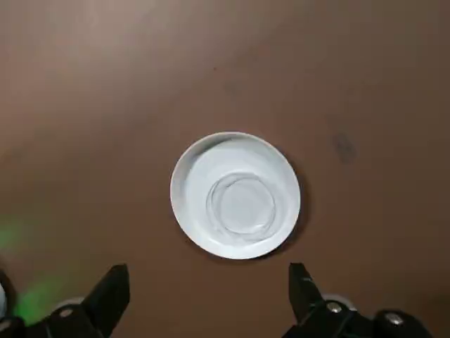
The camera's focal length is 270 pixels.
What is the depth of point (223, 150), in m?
0.385
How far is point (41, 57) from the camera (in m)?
0.423
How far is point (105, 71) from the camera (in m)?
0.404
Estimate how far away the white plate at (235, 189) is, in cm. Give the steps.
True size ≈ 18.5 cm
Edges: (170, 195), (299, 195)
Size in the image = 299 − 170 = 129 px
Distance from the camera = focal length × true size / size in the image = 270 × 18.5 / 129 = 38.7 cm
